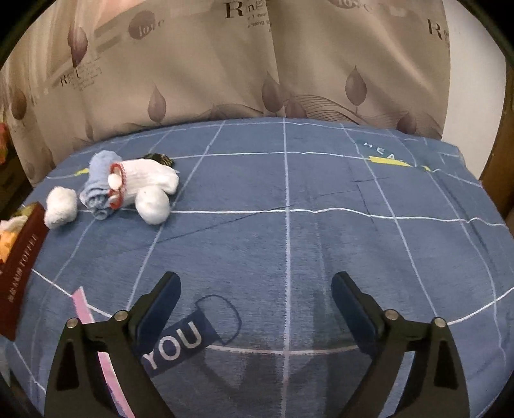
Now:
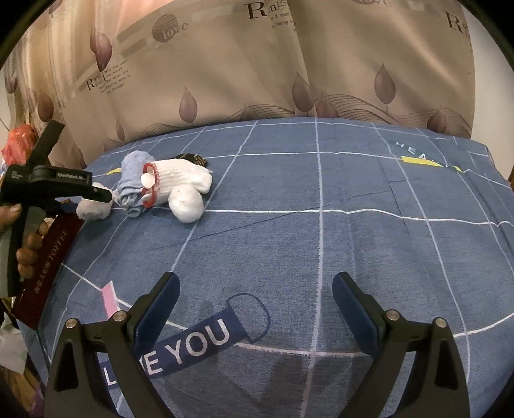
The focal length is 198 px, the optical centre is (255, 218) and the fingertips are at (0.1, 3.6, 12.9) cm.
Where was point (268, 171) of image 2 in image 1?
[234, 171]
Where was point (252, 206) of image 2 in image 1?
[218, 207]
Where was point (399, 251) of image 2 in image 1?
[367, 249]
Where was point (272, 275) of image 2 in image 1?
[239, 275]
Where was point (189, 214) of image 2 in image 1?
[155, 216]
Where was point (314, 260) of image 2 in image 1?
[281, 259]
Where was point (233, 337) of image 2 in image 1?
[205, 340]
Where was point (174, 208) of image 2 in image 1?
[141, 209]
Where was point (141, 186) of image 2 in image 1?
[108, 188]
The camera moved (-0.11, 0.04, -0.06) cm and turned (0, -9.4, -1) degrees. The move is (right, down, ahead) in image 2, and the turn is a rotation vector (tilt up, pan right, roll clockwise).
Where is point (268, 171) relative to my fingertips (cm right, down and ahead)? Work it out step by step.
Match in image 1: (234, 171)
Lens distortion: small
With the camera's turn undone = (234, 171) rotated by (0, 9.4, 1) degrees = (267, 171)
Disparity in x = 267 - 268 = -1 px, too small to triangulate
Depth: about 24.8 cm
Right of the camera = (x - centre x) * depth / focal length = (268 - 255) * 24.8 / 198 = 1.6 cm
Down from the camera = (y - centre y) * depth / focal length = (171 - 218) * 24.8 / 198 = -5.9 cm
From the fingertips = (right, down, depth) - fingertips = (1.6, -5.9, 24.8) - (0.1, 3.6, 12.9) = (1.5, -9.5, 11.9) cm
Between the fingers? no
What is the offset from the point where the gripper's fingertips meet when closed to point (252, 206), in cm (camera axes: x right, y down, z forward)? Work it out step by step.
Match in image 1: (218, 207)
Lens distortion: small
With the camera's turn undone = (218, 207) rotated by (0, 9.4, 1) degrees = (251, 207)
Disparity in x = 251 - 252 = -1 px, too small to triangulate
Depth: about 20.6 cm
Right of the camera = (x - centre x) * depth / focal length = (252 - 255) * 20.6 / 198 = -0.3 cm
Down from the camera = (y - centre y) * depth / focal length = (206 - 218) * 20.6 / 198 = -1.2 cm
From the fingertips = (right, down, depth) - fingertips = (-0.3, -1.2, 20.6) - (0.1, 3.6, 12.9) = (-0.4, -4.8, 7.7) cm
Between the fingers? no
